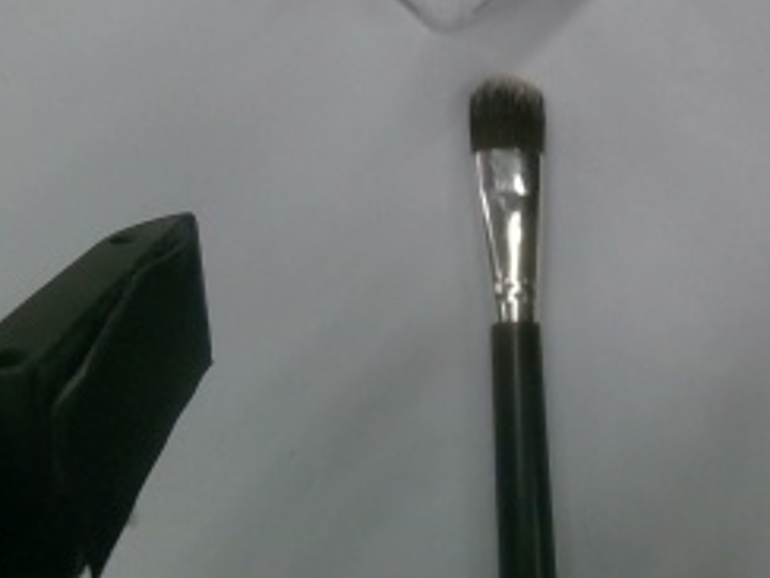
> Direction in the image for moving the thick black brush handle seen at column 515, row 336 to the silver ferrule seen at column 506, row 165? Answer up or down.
up
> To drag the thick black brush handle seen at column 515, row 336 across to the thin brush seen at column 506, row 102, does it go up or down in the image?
up
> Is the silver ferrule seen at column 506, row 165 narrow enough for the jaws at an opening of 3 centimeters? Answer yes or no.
yes
